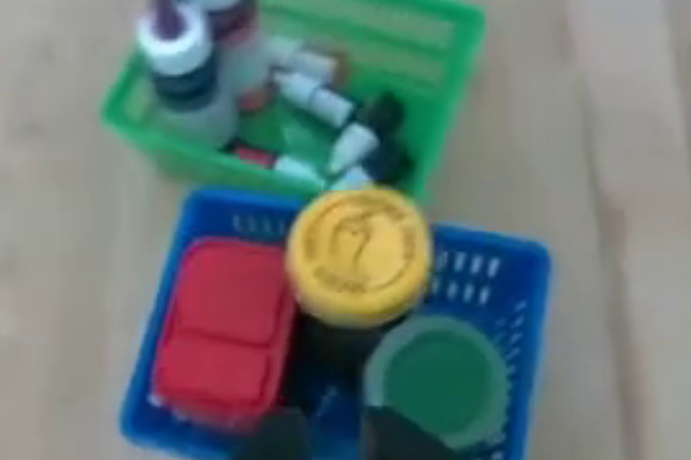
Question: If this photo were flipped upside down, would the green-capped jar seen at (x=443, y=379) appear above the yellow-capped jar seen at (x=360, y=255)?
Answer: Yes

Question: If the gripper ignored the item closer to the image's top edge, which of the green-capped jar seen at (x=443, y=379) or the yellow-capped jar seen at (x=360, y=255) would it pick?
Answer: The green-capped jar

